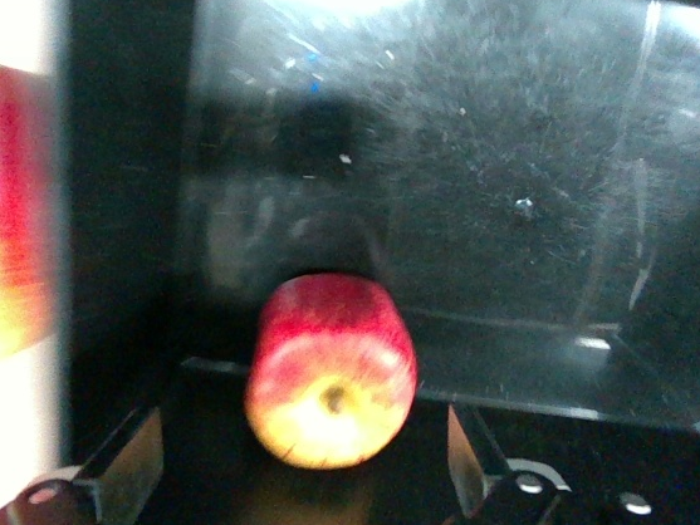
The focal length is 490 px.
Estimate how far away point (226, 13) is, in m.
0.190
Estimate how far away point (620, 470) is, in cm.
24.5
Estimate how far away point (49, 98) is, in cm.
12.0
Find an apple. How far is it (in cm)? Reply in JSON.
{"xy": [332, 378], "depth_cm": 18.4}
